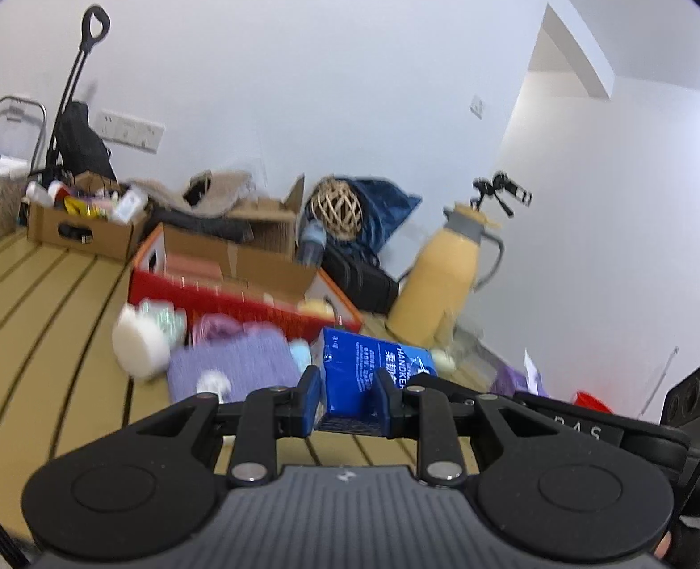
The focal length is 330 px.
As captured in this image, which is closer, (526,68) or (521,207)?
(526,68)

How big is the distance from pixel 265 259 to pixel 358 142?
2.567 ft

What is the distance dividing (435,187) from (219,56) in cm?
104.4

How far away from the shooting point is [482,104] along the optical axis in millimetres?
1345

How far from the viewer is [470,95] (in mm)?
1301

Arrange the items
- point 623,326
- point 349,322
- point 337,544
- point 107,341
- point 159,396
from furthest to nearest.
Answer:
1. point 623,326
2. point 349,322
3. point 107,341
4. point 159,396
5. point 337,544

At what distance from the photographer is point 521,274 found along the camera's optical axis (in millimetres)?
2209

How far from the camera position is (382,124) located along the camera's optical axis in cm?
120.6

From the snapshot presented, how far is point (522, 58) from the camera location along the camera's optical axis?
1322mm

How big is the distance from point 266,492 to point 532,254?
8.258 feet

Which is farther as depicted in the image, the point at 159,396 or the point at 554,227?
the point at 554,227

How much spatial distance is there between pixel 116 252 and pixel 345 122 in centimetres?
95.4

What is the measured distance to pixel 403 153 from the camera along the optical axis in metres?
1.293

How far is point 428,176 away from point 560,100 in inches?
78.23

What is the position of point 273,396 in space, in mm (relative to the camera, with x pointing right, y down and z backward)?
(-24, 35, -99)

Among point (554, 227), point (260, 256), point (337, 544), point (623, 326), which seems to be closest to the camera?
point (337, 544)

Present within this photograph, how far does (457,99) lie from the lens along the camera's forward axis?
1.286 metres

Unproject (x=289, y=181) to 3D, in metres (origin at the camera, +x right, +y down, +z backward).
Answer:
(-0.217, -0.372, -1.153)

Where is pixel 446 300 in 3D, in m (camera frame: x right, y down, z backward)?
(0.195, 0.032, -0.653)

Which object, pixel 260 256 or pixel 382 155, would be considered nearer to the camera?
pixel 260 256

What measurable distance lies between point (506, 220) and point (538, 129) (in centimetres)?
89.3

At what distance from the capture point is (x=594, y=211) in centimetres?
182.4

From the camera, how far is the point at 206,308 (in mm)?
384
